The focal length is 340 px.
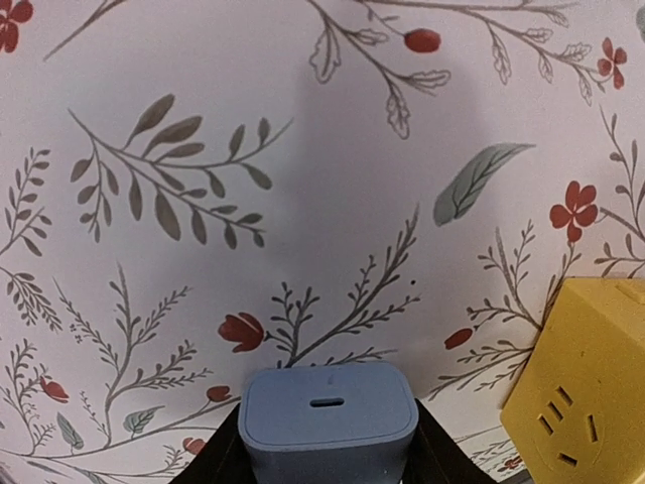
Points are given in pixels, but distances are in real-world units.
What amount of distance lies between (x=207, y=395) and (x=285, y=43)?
94mm

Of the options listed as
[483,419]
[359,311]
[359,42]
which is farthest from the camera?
[483,419]

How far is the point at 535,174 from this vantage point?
0.247ft

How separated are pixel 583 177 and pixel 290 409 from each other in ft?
0.33

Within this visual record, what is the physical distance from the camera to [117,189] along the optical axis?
6.8 cm

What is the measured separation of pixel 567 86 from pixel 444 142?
4.1cm

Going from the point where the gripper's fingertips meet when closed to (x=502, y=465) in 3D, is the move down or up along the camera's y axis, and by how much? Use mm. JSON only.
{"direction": "down", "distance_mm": 57}

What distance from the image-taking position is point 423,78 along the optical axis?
6.6 cm

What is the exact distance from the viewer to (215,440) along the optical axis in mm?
70

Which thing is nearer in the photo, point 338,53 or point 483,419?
point 338,53

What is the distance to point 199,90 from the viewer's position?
0.06m

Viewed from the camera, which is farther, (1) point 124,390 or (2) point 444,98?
(1) point 124,390

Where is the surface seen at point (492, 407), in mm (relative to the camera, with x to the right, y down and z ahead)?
(62, 62, 106)

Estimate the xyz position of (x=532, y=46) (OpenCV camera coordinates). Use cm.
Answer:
(5.1, -4.7, 6.4)

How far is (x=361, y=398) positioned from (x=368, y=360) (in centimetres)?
1.3

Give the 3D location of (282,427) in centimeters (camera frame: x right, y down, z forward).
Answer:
(-1.0, 4.4, 7.2)

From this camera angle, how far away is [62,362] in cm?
8.4

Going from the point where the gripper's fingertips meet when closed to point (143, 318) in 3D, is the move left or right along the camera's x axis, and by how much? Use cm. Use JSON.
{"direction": "left", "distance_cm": 4.8}

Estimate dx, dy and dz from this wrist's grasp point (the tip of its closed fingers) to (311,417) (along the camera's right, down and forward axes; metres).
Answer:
(-0.004, -0.010, -0.019)

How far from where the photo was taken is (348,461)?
0.07 meters

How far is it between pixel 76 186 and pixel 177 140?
0.096 ft

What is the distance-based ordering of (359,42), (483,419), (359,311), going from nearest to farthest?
(359,42) < (359,311) < (483,419)

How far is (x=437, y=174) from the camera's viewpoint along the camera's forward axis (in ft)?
0.24

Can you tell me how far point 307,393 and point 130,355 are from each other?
0.169ft

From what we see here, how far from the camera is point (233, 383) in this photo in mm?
90

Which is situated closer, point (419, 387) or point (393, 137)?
point (393, 137)

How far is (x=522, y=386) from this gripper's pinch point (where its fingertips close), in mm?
66
